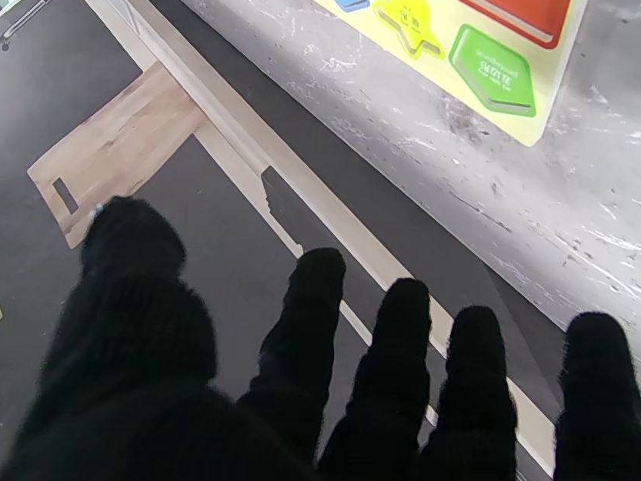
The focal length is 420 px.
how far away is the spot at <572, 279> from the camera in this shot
roughly 275 mm
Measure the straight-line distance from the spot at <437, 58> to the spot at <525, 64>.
roughly 53 mm
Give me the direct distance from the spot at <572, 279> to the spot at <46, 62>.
roughly 807 mm
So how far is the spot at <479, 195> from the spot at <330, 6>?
roughly 156 mm
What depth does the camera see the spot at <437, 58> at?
roughly 204 mm
